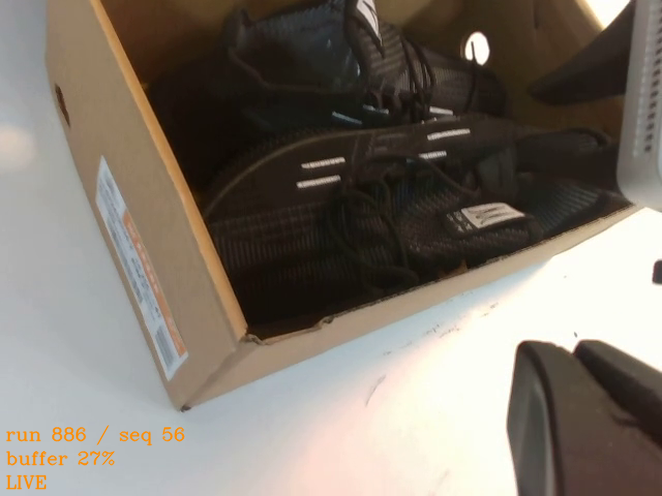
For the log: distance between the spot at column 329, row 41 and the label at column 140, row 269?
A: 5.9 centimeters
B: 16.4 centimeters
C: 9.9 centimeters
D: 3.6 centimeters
B
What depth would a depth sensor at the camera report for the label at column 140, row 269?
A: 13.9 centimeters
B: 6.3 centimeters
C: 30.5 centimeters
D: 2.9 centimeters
C
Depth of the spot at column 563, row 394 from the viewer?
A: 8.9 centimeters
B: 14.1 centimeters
A
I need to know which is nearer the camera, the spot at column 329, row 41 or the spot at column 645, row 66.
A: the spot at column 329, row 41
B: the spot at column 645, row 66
B
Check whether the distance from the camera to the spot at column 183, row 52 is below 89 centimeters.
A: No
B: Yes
B
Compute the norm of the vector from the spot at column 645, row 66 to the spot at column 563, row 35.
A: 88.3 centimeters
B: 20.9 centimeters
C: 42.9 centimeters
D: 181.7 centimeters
B
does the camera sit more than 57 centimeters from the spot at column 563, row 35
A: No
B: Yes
A
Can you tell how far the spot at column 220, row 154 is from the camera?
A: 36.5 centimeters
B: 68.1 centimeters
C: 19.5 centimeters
A
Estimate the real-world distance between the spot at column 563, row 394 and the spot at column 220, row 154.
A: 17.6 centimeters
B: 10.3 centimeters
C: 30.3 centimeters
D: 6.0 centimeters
C
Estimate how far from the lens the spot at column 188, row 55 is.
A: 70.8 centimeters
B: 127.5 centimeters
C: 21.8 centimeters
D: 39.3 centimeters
D
